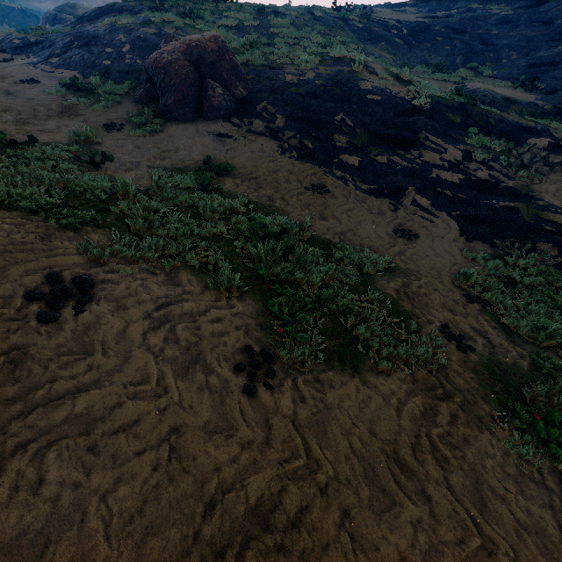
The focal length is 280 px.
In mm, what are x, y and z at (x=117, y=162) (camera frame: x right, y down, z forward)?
(-4064, -2931, 6973)

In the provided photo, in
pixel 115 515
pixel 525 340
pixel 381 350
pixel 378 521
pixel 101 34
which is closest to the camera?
pixel 115 515

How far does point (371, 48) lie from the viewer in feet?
57.2

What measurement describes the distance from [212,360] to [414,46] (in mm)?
24426

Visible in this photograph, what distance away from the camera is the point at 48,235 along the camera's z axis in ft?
11.8

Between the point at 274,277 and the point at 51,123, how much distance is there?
30.0ft

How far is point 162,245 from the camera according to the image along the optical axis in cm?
432

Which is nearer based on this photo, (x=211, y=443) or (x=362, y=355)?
(x=211, y=443)

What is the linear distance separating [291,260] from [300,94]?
9.43m

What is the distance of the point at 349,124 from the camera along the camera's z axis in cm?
1021

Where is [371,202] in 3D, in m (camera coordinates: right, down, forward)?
(2.62, -2.29, 8.18)

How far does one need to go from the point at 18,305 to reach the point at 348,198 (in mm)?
7543

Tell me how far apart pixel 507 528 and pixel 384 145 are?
10085 millimetres

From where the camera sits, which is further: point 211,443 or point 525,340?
point 525,340

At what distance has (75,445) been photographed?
1.87m

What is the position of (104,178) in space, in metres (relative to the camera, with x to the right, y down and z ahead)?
(-3.56, -2.06, 5.66)

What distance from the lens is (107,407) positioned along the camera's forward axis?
2.14m

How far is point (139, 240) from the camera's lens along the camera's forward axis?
410 cm

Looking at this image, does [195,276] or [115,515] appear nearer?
[115,515]

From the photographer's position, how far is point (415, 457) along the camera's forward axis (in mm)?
2547

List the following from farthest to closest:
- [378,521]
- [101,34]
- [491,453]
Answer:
[101,34] → [491,453] → [378,521]

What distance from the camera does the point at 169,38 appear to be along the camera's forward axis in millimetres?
12203

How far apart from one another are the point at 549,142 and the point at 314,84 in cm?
880
